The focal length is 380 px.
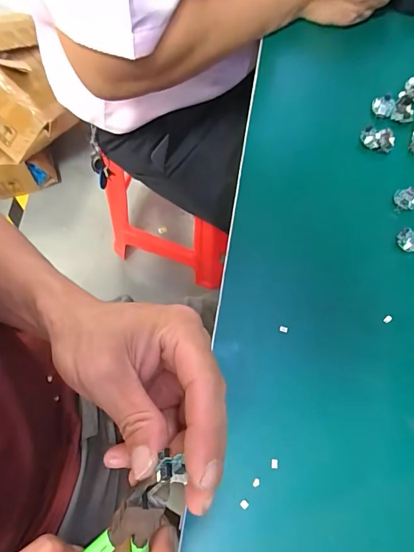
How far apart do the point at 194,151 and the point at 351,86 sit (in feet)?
0.77

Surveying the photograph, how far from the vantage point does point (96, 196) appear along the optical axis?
1.26 m

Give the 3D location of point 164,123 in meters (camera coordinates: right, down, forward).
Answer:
(-0.062, -0.214, 0.592)

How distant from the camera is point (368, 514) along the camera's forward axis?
284mm

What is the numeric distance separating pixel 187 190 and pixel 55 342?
47.3cm

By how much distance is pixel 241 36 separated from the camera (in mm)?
460

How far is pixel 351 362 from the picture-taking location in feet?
1.10

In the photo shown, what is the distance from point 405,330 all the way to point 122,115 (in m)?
0.47

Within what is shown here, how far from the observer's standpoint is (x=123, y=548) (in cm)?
17.9

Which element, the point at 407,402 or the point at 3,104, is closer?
the point at 407,402

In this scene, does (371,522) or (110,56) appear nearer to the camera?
(371,522)

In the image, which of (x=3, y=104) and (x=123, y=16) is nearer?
(x=123, y=16)

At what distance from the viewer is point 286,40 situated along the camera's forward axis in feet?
1.61

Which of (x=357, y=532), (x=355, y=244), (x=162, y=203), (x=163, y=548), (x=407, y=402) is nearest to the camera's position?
(x=163, y=548)

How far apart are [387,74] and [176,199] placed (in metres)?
0.35

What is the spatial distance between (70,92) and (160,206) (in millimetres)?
643

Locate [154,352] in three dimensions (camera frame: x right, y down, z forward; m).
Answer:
(-0.028, 0.042, 0.198)

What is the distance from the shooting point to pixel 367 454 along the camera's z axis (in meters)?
0.30

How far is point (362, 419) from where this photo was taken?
0.31 metres

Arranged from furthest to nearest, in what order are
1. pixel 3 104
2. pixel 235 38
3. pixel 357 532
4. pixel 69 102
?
pixel 3 104
pixel 69 102
pixel 235 38
pixel 357 532

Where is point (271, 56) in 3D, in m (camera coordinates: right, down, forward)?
(0.077, -0.253, 0.494)

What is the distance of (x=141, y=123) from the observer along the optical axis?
0.58 meters

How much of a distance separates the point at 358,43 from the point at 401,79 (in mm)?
74
